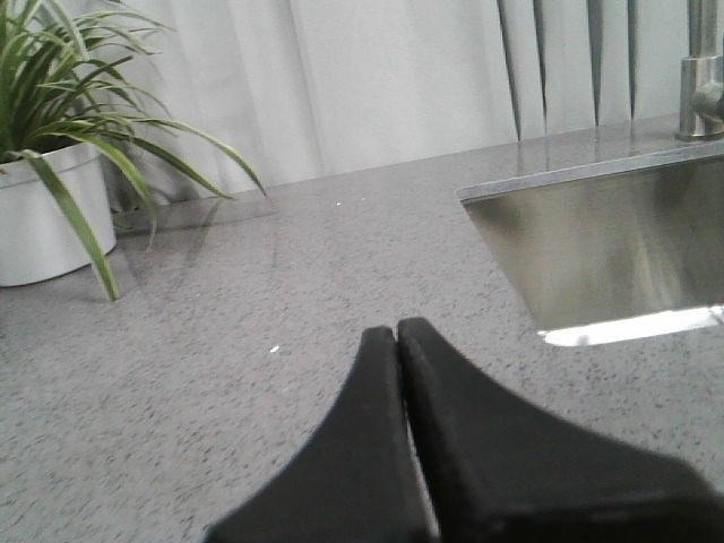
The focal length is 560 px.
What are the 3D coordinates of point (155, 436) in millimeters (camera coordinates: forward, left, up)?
(290, 99, -97)

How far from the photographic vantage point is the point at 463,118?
2.436 feet

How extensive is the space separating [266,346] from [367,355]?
0.278 meters

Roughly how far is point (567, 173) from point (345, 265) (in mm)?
293

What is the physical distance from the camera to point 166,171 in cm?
76.8

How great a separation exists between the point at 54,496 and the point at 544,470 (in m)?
0.273

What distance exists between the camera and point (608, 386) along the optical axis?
27.2cm

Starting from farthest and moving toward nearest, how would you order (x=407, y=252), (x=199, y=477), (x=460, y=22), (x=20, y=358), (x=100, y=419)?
(x=460, y=22) → (x=407, y=252) → (x=20, y=358) → (x=100, y=419) → (x=199, y=477)

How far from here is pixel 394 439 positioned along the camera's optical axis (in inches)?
2.74

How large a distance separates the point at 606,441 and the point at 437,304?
12.67 inches

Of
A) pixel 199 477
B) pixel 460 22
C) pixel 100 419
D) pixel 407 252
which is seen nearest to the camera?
pixel 199 477

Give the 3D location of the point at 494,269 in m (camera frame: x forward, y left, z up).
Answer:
(0.421, -0.112, -0.016)

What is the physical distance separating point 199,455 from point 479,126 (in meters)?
0.597

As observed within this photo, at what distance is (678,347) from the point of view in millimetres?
289

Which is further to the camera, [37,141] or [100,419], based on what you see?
[37,141]

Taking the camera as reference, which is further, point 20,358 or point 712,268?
point 712,268

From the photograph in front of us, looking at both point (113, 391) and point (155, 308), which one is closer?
point (113, 391)

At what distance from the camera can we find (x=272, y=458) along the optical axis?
0.861 ft

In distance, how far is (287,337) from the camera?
373 mm

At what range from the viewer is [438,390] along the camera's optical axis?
8.3 cm

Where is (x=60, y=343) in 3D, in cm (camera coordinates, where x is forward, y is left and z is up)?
(42.0, 21.4, -7.1)

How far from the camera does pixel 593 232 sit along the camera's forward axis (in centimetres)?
61.4

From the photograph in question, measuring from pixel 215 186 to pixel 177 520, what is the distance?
0.590 metres
